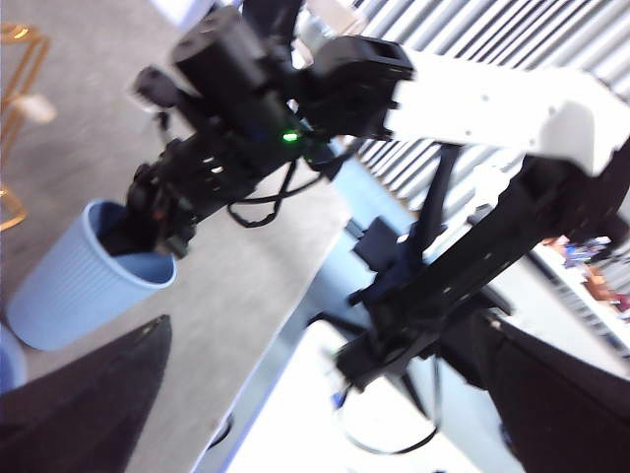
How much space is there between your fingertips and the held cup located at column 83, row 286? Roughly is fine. about 10 in
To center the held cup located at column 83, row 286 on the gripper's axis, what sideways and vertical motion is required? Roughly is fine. 7 in to the left and 3 in down
